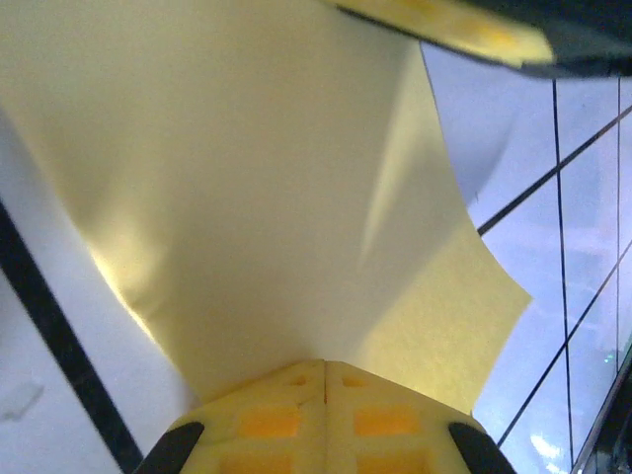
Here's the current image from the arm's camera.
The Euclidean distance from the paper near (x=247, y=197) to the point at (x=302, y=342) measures 3.7 cm.
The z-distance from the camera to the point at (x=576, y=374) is 23.6 cm.
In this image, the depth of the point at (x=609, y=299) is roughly 26.7 cm.
